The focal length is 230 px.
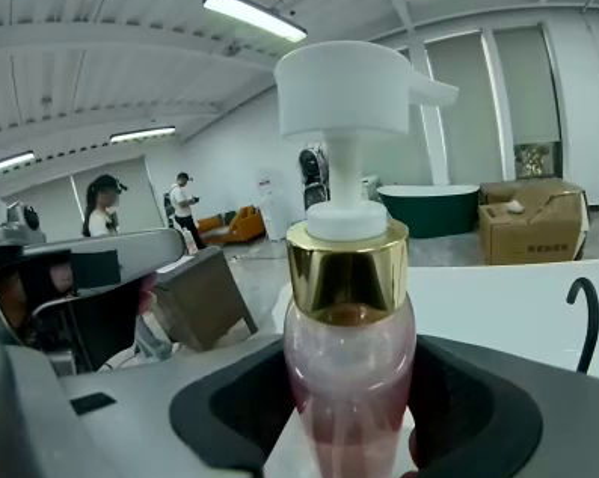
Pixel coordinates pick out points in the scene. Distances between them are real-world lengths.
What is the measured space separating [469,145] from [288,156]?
8.963 ft

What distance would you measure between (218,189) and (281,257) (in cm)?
274.4

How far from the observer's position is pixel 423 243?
229.8 centimetres

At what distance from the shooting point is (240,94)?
3587 mm

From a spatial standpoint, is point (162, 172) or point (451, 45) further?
point (162, 172)

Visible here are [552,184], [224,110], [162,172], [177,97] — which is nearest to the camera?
[552,184]

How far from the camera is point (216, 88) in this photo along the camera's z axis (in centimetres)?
323.4

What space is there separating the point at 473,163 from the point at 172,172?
238.80 inches

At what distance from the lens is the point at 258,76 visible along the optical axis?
3.171 m

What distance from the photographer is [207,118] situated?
14.511 ft

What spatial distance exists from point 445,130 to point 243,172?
3.600 meters

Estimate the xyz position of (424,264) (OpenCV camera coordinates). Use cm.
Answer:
(116.8, 25.8, 192.4)

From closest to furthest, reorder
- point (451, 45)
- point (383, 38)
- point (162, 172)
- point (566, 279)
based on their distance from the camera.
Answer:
point (566, 279) → point (451, 45) → point (383, 38) → point (162, 172)

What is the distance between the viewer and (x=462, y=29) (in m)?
1.624

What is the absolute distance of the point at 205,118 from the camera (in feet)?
14.489

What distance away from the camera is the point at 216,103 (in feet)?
12.648

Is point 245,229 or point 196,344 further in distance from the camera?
point 245,229

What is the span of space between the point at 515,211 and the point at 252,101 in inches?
164.88

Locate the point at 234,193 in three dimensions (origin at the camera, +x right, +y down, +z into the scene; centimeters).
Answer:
(-136.7, -92.6, 478.0)

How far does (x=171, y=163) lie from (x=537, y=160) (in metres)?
6.942

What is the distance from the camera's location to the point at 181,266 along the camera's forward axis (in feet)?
4.867

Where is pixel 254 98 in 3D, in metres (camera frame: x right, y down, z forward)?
(-0.888, -2.425, 3.679)
